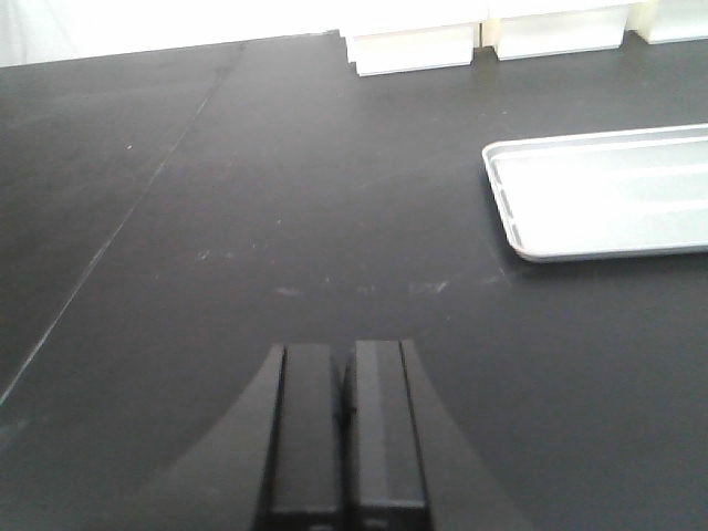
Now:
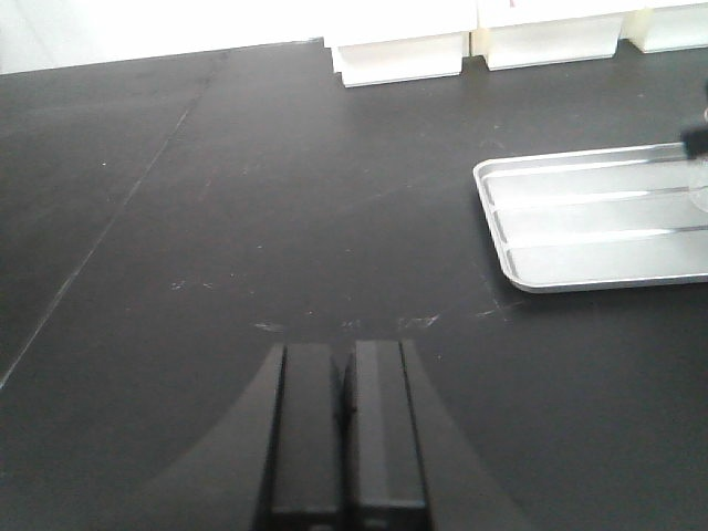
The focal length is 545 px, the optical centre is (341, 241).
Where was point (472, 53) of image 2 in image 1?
[483, 44]
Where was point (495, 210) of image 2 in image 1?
[502, 189]
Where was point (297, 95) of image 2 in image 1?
[312, 84]
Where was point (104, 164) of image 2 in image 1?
[129, 147]
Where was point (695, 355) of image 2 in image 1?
[686, 316]
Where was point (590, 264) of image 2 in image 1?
[591, 237]
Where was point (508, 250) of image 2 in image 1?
[514, 224]
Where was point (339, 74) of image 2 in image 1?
[353, 64]
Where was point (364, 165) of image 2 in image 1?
[377, 148]
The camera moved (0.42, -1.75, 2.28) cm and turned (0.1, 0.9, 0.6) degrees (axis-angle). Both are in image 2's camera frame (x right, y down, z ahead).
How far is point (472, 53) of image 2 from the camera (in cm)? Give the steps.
Match in image 1: (483, 44)
Lens distortion: small
Without the rotation = (483, 44) rotated by (-0.1, -0.9, -0.6) degrees = (472, 44)
Parallax in y = 44 - 53 = -9 px, too small to triangulate
Depth ~ 62.4 cm
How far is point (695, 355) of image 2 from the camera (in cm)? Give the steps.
Match in image 1: (686, 316)
Lens distortion: small
Without the rotation = (686, 316) rotated by (-0.1, -0.9, -0.6) degrees = (675, 313)
Parallax in y = 313 - 355 = -42 px
Pixels from centre = 313 - 241 = 72 px
Depth = (focal length * move down - pixels from centre * move ahead) / parallax = (545 * (-1.75) - 72 * 2.28) / (-42) = (-953.75 - 164.16) / (-42) = -1117.91 / (-42) = 26.6 cm
